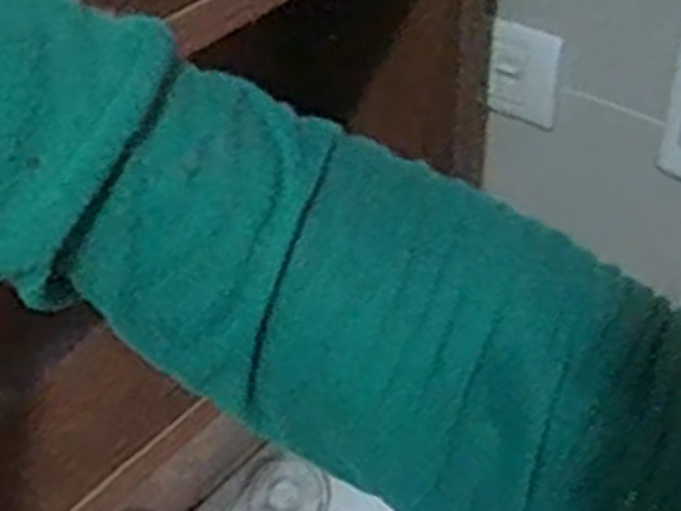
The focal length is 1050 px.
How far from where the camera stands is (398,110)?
2.057ft

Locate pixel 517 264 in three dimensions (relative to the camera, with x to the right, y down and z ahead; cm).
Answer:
(5.4, 0.3, 31.6)

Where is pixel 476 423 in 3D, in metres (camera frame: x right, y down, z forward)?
(0.041, 0.051, 0.318)

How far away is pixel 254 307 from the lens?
29.0 cm

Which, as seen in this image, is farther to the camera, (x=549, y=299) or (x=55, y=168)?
(x=549, y=299)

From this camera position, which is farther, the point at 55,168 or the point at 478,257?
the point at 478,257

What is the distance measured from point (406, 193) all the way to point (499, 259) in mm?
34

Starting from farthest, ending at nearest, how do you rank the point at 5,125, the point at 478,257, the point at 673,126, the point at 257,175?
the point at 673,126 > the point at 478,257 > the point at 257,175 > the point at 5,125

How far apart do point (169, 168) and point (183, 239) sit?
0.066 ft

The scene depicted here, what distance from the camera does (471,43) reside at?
2.102 ft

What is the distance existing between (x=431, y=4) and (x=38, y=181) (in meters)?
0.364

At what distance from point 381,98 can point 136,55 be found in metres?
0.368

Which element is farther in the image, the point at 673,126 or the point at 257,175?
the point at 673,126

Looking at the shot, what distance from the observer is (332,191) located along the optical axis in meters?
0.295

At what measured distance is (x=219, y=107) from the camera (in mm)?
278

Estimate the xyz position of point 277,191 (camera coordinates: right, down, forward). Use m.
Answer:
(-0.017, -0.017, 0.283)

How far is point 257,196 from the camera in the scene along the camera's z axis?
27.7 cm

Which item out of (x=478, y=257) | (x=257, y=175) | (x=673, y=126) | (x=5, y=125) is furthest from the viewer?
(x=673, y=126)

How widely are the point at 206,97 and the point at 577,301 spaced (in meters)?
0.127

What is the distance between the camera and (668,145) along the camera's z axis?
0.627 metres

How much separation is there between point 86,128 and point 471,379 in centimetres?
13.3

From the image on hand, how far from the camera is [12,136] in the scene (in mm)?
249

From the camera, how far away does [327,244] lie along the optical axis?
292mm
